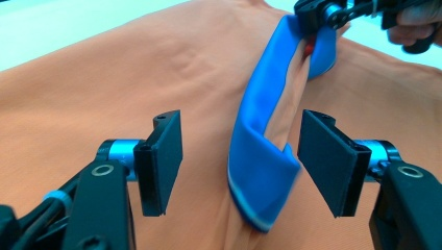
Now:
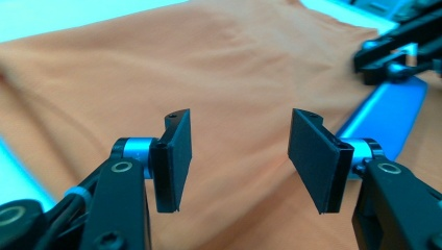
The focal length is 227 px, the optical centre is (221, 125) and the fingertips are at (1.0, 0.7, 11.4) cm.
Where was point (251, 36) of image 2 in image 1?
[208, 61]
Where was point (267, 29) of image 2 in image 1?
[227, 47]
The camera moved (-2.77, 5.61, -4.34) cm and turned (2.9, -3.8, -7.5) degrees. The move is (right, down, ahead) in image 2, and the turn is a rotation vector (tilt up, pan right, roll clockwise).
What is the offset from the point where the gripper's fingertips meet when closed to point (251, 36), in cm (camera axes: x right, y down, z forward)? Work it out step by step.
Match in image 1: (208, 61)
Lens distortion: small
Corrected for the turn = (208, 61) rotated by (-2.9, 3.8, 7.5) degrees = (231, 73)
Disparity in y = 73 - 36 = 37 px
Pixels from centre = 73 - 125 = -52 px
Depth = (focal length · move down - pixels from centre · move ahead) / disparity = (227 · 5.61 - (-52) · (-4.34)) / 37 = (1273.47 - 225.68) / 37 = 1047.79 / 37 = 28.3 cm
Right of the camera = (x - centre x) · depth / focal length = (251 - 221) · 28.3 / 227 = 3.7 cm
Down from the camera = (y - centre y) · depth / focal length = (36 - 125) · 28.3 / 227 = -11.1 cm
From the fingertips = (right, down, depth) - fingertips = (3.7, -11.1, 28.3) - (1.0, 0.7, 11.4) = (2.7, -11.8, 16.9) cm
Would closing now pinch that exact spot? no
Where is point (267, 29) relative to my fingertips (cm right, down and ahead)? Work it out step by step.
Match in image 1: (227, 47)
Lens distortion: small
Corrected for the turn = (227, 47) rotated by (-2.9, 3.8, 7.5) degrees = (251, 62)
Disparity in y = 62 - 29 = 33 px
Pixels from centre = 62 - 125 = -63 px
Depth = (focal length · move down - pixels from centre · move ahead) / disparity = (227 · 5.61 - (-63) · (-4.34)) / 33 = (1273.47 - 273.42) / 33 = 1000.05 / 33 = 30.3 cm
Right of the camera = (x - centre x) · depth / focal length = (267 - 221) · 30.3 / 227 = 6.1 cm
Down from the camera = (y - centre y) · depth / focal length = (29 - 125) · 30.3 / 227 = -12.8 cm
From the fingertips = (right, down, depth) - fingertips = (6.1, -12.8, 30.3) - (1.0, 0.7, 11.4) = (5.1, -13.5, 18.9) cm
Would closing now pinch that exact spot? no
